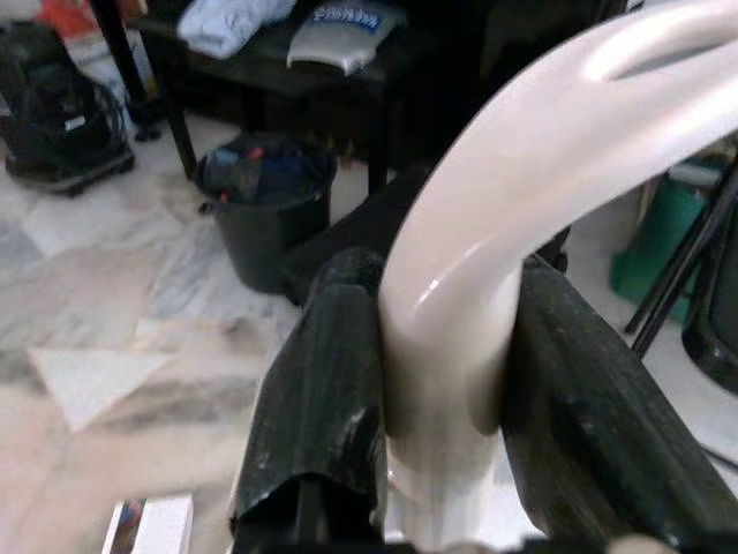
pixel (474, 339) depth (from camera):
2.4 in
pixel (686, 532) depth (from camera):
2.6 in
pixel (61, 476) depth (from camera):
31.1 in
